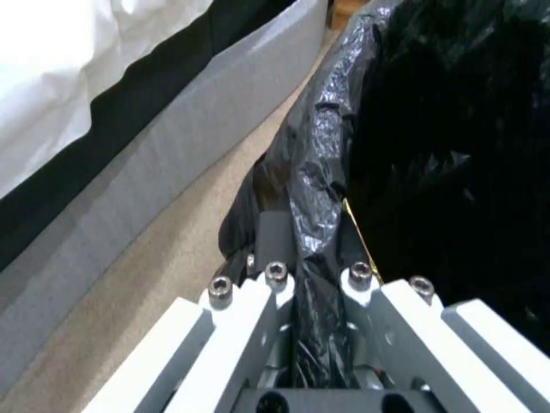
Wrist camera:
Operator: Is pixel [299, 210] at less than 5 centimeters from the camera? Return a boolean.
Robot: False
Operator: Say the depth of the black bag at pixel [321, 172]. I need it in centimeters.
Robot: 11.3 centimeters.
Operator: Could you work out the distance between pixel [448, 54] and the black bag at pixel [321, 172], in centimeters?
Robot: 13.0 centimeters.
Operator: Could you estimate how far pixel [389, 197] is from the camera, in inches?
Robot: 9.6 inches.
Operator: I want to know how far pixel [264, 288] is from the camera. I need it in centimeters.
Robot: 8.9 centimeters.
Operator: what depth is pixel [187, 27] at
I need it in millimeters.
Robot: 508 millimeters.
